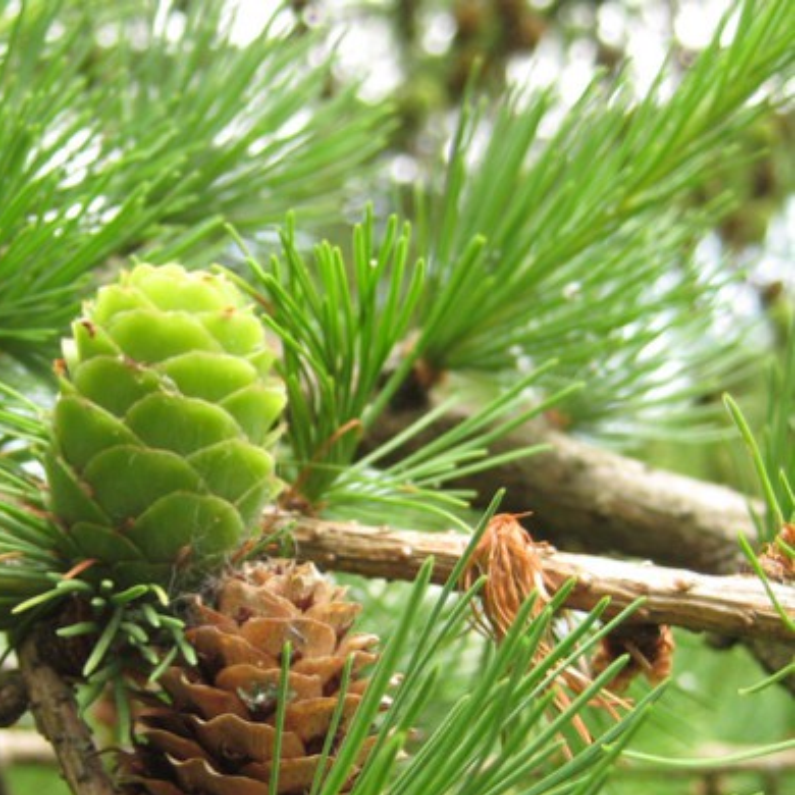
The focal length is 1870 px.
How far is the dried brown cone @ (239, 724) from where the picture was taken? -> 15.7 cm.
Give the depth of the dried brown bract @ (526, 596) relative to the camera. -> 15.9 cm.
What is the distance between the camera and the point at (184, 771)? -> 15.8 cm.
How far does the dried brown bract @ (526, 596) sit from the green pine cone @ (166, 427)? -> 3.4 cm.
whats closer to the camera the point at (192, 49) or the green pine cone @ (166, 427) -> The green pine cone @ (166, 427).
